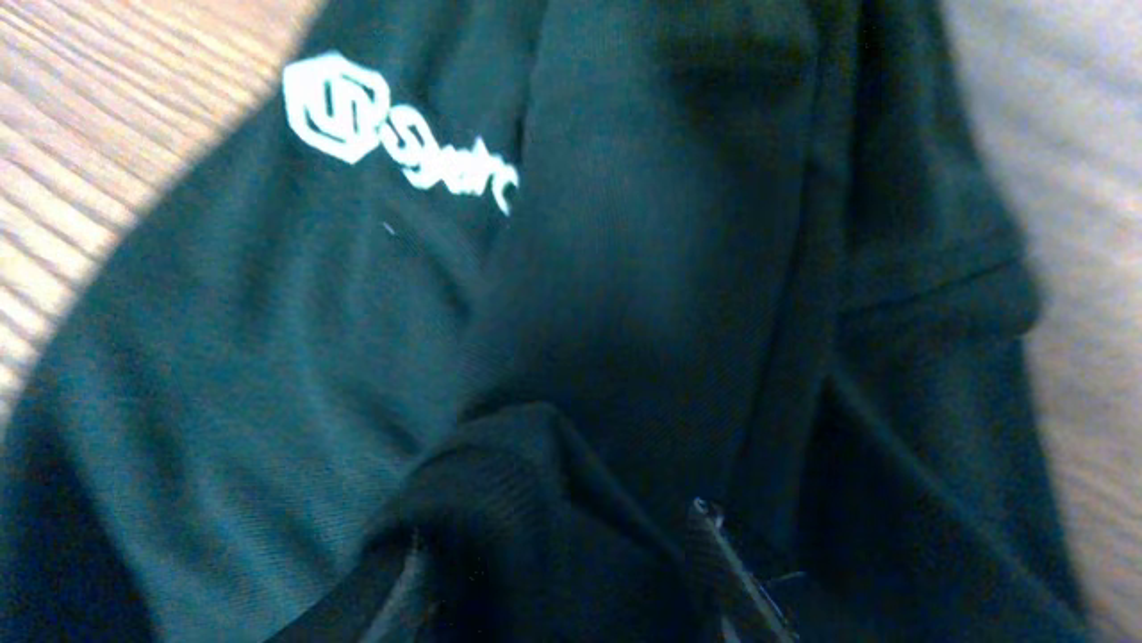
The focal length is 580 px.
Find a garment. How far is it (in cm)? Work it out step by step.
Position in the image: (703, 284)
Endpoints: (66, 320), (1032, 320)
Span in the image = 1032 - 66 = 966 px
Real span ≈ 22.5 cm
Distance = focal length · real span / span in the image = 580 · 22.5 / 966 = 13.5 cm
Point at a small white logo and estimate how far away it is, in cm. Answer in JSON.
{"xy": [347, 118], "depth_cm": 13.9}
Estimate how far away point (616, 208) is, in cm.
13.0
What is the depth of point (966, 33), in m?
0.142
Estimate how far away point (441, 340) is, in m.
0.131
